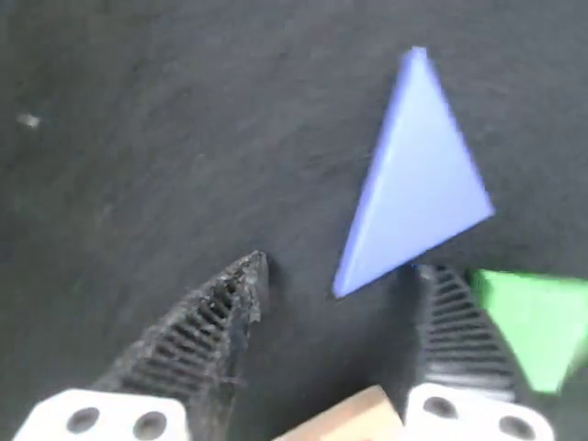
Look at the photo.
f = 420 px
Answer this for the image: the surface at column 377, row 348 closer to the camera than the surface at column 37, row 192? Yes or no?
no

